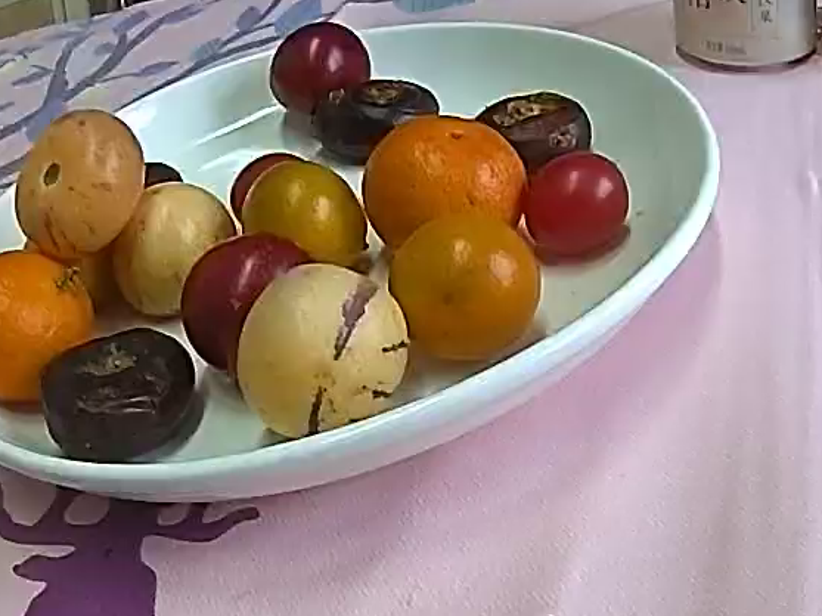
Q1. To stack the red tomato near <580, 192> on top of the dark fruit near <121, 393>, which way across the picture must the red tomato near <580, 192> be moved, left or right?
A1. Left.

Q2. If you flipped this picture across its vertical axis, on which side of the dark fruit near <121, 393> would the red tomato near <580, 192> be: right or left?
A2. Left.

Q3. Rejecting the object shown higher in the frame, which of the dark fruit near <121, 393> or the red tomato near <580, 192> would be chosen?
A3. The dark fruit.

